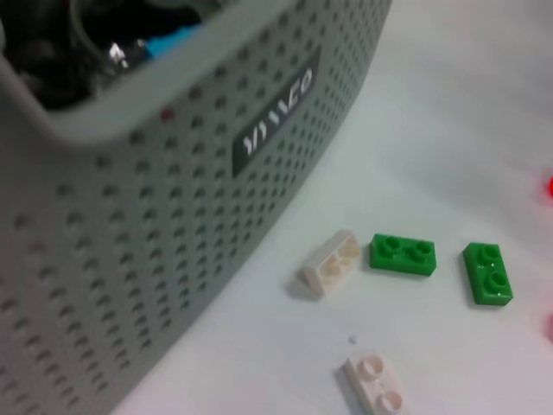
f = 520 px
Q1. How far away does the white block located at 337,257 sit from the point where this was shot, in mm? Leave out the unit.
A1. 258

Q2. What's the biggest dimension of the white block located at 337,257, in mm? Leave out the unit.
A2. 33

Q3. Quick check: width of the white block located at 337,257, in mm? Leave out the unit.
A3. 20

